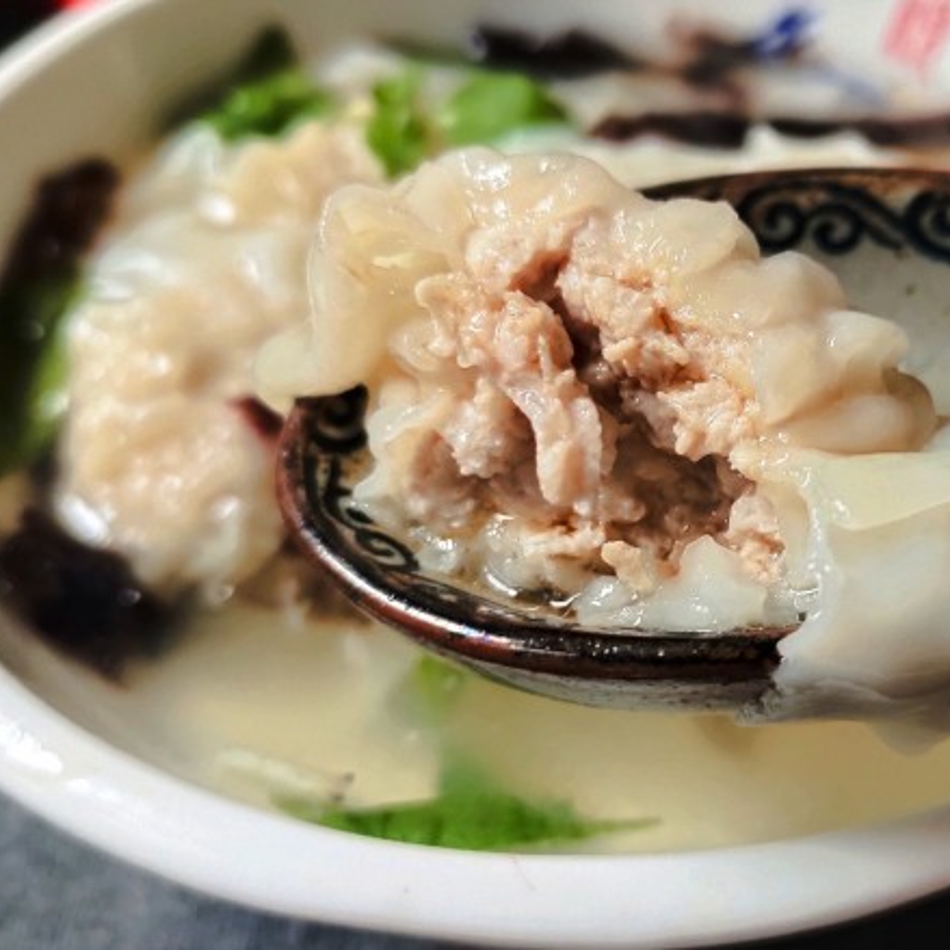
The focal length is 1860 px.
### How far is the dumpling in spoon from me, looking through this camera?
126 mm.

### Which is closer to the camera if you compare the spot at pixel [148, 648] and the spot at pixel [734, 637]?
The spot at pixel [734, 637].

### The shredded meat closer than 300 mm to the lens? (Y/N)
Y.

